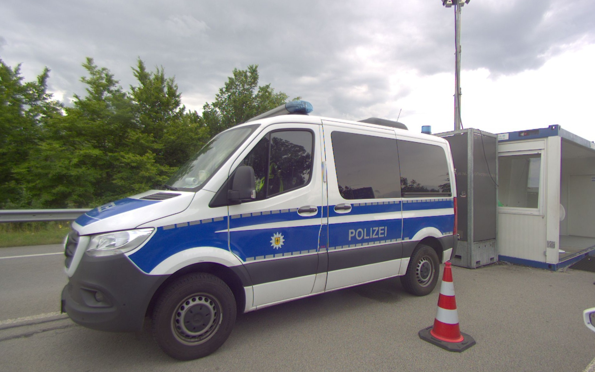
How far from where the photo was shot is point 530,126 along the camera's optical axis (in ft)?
21.2

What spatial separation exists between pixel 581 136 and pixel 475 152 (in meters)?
3.28

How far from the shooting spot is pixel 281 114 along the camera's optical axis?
143 inches

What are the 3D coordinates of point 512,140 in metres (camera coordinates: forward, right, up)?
(6.71, 4.68, 0.95)

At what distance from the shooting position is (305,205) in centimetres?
331

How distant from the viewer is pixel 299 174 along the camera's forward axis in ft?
11.6

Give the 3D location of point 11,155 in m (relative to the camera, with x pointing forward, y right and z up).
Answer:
(12.81, -11.81, 1.22)

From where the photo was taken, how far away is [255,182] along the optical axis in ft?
15.7

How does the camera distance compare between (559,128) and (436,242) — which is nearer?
(436,242)

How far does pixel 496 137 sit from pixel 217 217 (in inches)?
267

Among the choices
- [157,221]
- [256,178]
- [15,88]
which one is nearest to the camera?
[157,221]

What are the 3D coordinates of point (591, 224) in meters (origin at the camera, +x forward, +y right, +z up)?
(10.04, 9.62, -1.22)

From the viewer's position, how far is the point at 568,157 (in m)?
10.5

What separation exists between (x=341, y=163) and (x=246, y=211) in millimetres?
1272

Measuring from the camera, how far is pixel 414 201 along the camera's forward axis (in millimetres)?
4322

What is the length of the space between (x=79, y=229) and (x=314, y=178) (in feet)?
7.17

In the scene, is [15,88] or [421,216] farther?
[15,88]

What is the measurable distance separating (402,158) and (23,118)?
48.3 ft

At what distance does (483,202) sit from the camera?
6.47m

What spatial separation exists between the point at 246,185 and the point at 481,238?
5233mm

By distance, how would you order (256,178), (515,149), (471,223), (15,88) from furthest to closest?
(15,88), (515,149), (471,223), (256,178)

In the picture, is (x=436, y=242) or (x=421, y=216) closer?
(x=421, y=216)

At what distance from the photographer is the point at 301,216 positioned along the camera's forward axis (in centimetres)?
327
